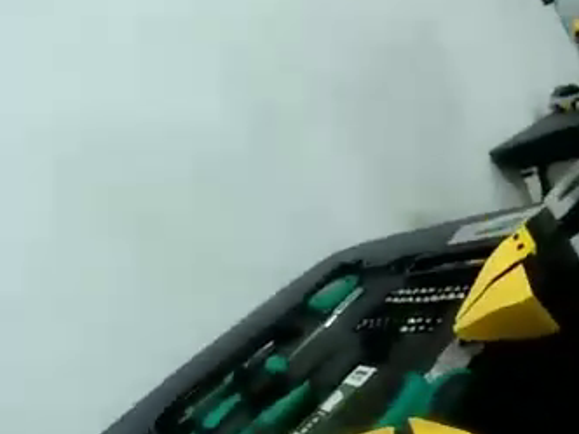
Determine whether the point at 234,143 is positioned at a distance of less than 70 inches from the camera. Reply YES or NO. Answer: YES.
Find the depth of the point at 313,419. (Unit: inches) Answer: 7.0 inches.
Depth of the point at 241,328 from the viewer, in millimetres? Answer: 523 millimetres.
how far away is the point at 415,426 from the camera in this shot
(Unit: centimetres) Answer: 9.0 centimetres.
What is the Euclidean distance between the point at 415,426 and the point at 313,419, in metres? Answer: 0.103 metres.
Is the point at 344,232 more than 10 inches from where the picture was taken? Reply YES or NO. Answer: YES.
